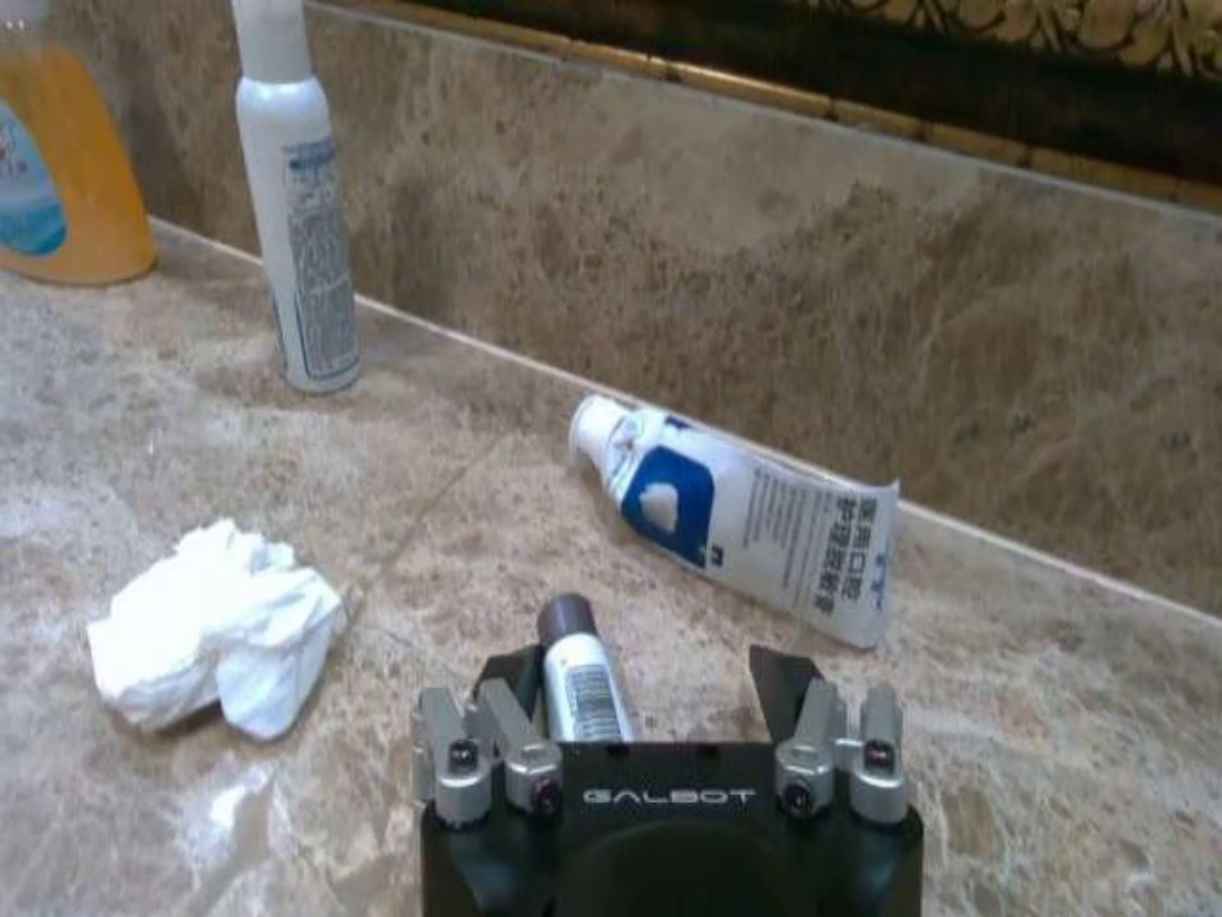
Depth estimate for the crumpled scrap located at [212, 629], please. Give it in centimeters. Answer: ~19.6 centimeters
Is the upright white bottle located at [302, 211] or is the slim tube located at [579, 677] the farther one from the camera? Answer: the upright white bottle
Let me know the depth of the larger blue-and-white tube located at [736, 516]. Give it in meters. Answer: ~0.239 meters
